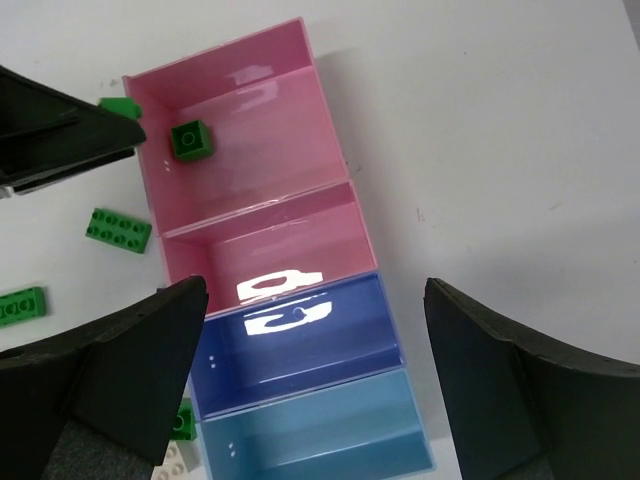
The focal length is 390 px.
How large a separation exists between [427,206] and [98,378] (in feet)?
1.072

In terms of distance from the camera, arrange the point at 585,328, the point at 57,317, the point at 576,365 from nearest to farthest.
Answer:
the point at 576,365 < the point at 585,328 < the point at 57,317

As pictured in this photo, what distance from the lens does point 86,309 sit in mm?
399

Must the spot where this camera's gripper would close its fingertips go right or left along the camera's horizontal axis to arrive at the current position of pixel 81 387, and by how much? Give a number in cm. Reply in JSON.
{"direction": "left", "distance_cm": 4.3}

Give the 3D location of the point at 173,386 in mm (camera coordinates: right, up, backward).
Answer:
(-48, -46, -121)

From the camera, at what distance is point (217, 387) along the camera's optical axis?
13.23 inches

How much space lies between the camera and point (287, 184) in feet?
1.273

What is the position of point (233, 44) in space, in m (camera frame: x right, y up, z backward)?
(-0.083, 0.168, -0.339)

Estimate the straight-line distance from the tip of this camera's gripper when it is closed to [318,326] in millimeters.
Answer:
226

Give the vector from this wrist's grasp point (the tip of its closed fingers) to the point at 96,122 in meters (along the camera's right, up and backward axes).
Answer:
(-0.141, 0.092, -0.097)

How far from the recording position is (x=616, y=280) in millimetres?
343

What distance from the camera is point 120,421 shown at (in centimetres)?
9.1

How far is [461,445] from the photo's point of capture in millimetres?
108

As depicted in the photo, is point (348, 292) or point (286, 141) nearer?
point (348, 292)

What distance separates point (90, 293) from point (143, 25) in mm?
298

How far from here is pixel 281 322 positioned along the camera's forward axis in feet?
1.215

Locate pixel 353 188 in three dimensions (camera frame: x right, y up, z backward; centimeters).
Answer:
(1.9, 3.8, -30.9)

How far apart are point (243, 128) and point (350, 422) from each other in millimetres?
302

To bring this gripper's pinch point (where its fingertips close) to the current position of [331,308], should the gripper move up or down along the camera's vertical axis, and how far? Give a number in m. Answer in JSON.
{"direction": "down", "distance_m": 0.047}

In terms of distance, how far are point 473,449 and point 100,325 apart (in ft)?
0.321

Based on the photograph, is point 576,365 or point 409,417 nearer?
point 576,365

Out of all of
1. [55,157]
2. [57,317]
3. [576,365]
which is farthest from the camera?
[57,317]

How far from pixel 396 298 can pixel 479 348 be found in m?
0.272

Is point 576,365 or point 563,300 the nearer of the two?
point 576,365

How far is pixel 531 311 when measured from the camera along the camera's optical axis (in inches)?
13.70

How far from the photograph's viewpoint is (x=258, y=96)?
0.403 meters

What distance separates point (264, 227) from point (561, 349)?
31.7 centimetres
